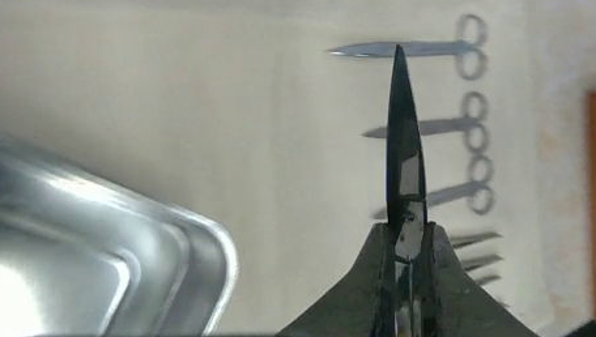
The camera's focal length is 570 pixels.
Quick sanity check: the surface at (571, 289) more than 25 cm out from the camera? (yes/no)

Yes.

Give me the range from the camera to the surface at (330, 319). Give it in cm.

8.5 cm.

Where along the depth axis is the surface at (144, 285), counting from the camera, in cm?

33.8 cm.

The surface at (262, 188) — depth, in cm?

37.2 cm.

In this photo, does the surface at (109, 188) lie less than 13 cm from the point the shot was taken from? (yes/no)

No.

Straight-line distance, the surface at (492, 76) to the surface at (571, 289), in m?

0.261 m.

